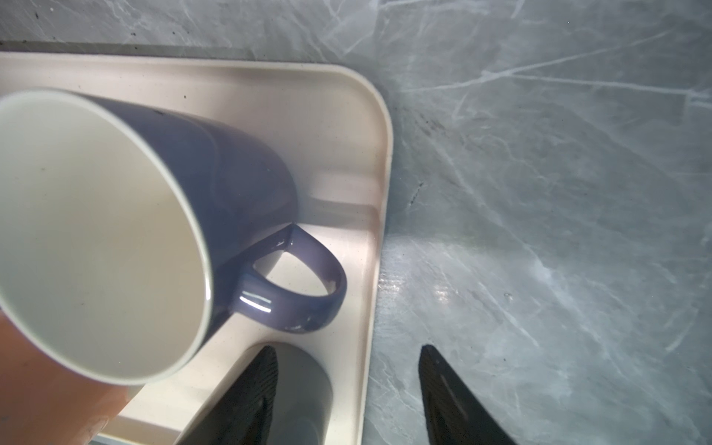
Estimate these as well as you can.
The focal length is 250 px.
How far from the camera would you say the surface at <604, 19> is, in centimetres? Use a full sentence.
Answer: The camera sees the surface at <604, 19> at a depth of 11.4 centimetres.
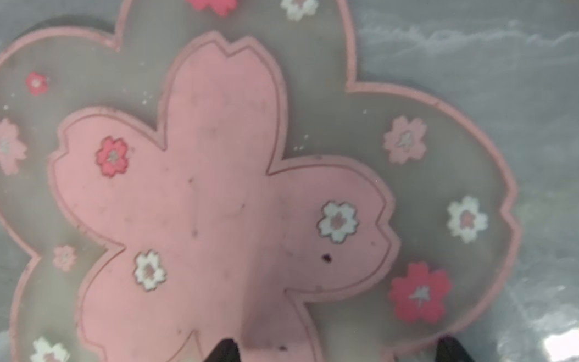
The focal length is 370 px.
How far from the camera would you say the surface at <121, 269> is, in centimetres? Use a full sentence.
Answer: The camera sees the surface at <121, 269> at a depth of 11.7 centimetres.
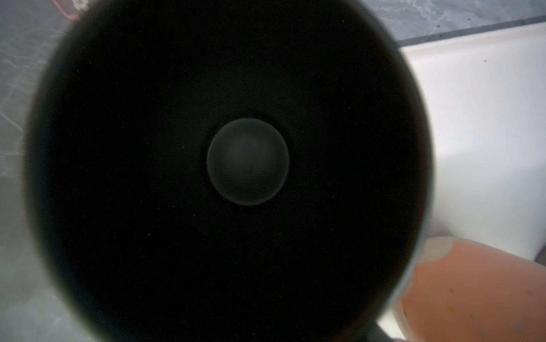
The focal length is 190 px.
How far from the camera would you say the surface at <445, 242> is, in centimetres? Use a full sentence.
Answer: The camera sees the surface at <445, 242> at a depth of 13.8 centimetres.
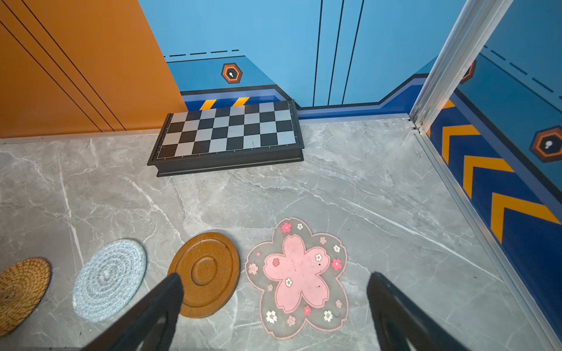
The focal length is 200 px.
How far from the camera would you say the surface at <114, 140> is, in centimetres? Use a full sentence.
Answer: The camera sees the surface at <114, 140> at a depth of 50.5 centimetres.
